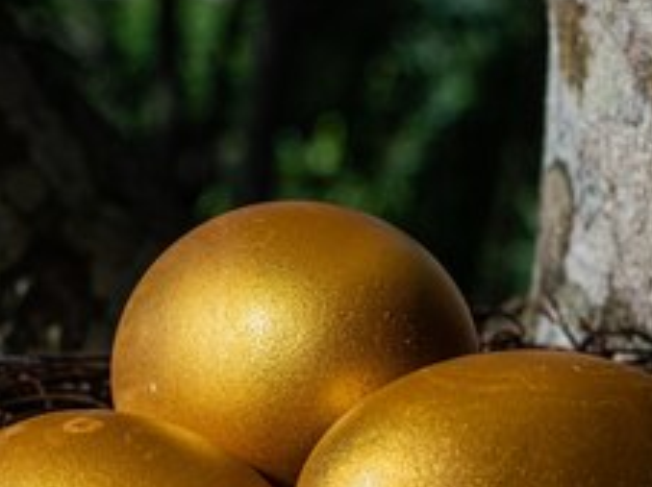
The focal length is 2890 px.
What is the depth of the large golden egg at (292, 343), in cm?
40.2
